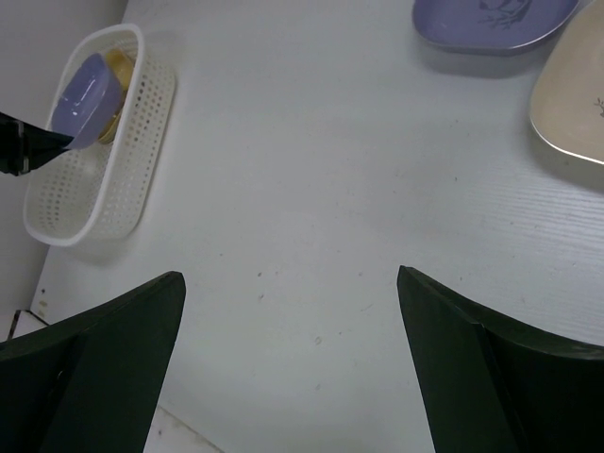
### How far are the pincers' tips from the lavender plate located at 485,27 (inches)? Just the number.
13.8

